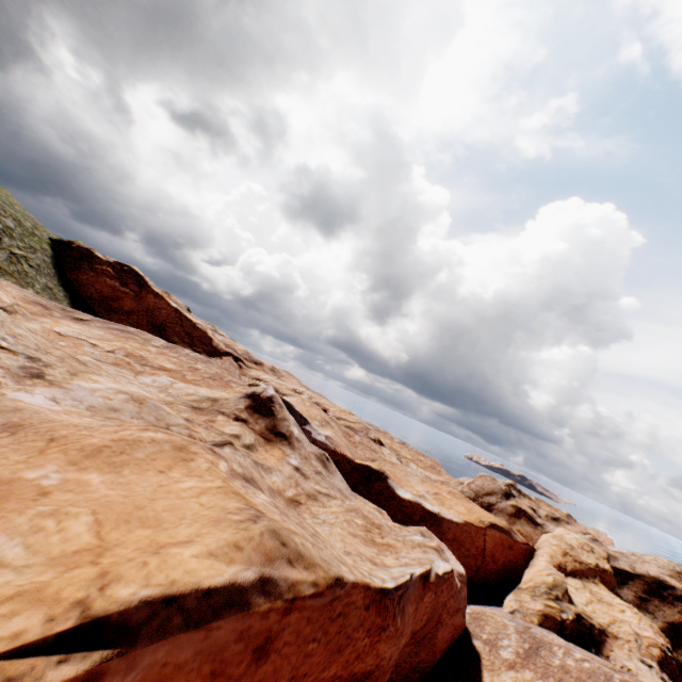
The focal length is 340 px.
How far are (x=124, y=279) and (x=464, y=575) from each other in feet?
160

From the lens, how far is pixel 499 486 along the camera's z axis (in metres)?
47.3

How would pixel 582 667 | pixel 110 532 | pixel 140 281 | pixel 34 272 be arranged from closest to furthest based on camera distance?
pixel 110 532
pixel 582 667
pixel 34 272
pixel 140 281

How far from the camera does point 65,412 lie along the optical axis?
419 inches

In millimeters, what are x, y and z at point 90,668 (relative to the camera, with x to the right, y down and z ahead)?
(-2837, 3705, 3855)

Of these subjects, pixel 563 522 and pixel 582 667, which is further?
pixel 563 522

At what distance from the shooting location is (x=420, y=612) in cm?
1198

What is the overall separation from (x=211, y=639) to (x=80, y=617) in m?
1.76

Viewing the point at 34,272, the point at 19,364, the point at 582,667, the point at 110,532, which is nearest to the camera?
the point at 110,532

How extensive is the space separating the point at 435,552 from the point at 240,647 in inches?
464

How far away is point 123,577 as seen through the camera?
4918mm

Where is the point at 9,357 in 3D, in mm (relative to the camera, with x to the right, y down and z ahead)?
(-12130, 604, 12461)

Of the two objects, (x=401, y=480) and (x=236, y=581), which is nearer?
(x=236, y=581)

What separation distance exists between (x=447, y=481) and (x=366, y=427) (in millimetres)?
19581

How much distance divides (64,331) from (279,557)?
2730 centimetres

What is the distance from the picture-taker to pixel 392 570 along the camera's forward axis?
11156 mm

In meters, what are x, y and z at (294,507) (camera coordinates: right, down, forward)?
(-2.12, 7.61, 15.56)

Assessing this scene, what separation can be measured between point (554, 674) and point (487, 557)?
13537 mm

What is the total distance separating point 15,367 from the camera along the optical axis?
12227 mm

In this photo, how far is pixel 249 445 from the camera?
63.0 feet

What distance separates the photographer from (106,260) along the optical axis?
44844 mm

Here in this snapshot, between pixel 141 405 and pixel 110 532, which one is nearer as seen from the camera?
pixel 110 532

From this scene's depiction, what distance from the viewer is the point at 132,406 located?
46.2ft
